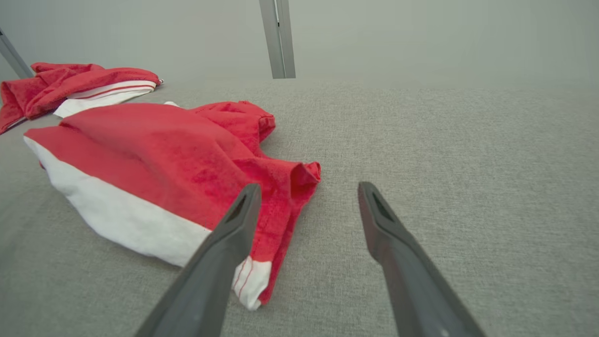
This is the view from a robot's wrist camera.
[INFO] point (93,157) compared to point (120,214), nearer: point (120,214)
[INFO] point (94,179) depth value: 176 mm
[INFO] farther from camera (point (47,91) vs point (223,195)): point (47,91)
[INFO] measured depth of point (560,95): 296 mm
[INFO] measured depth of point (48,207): 222 mm
